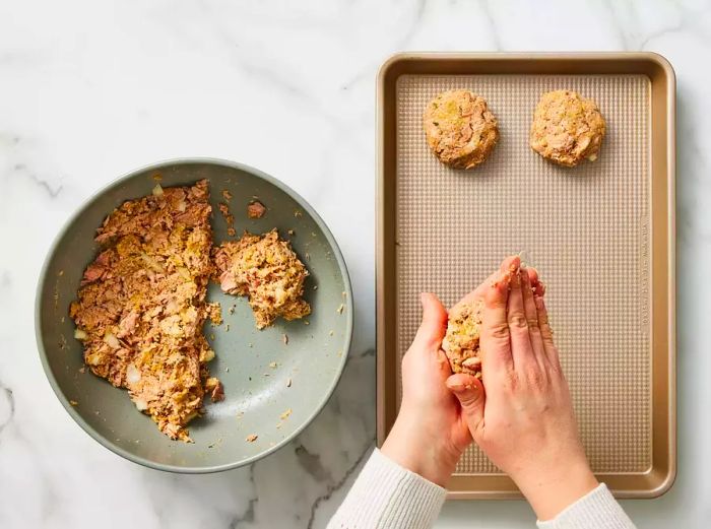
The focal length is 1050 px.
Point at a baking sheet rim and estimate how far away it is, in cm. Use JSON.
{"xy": [665, 225], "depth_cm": 97.5}
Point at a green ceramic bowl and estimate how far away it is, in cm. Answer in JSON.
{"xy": [231, 347], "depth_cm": 97.5}
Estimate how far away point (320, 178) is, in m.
0.997
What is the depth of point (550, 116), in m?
0.957
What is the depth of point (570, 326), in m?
0.978
